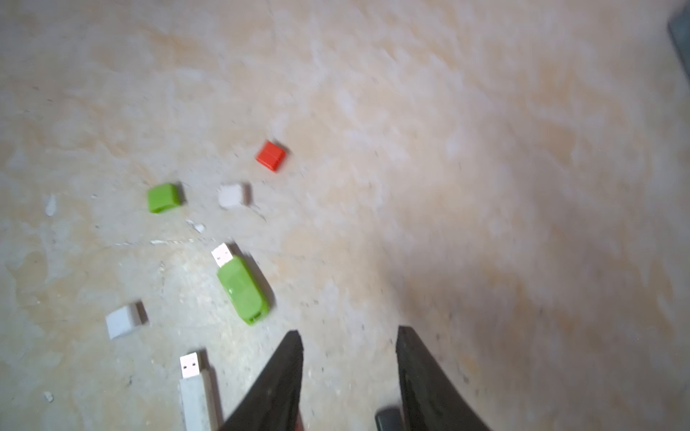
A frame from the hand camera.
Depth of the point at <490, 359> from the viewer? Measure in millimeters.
Estimated at 163 millimeters.
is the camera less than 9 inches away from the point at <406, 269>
Yes.
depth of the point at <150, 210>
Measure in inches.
About 7 inches from the camera.
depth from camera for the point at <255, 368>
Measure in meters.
Depth: 0.17 meters.
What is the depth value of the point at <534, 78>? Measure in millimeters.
194 millimeters or so.
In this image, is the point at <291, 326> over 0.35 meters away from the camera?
No.
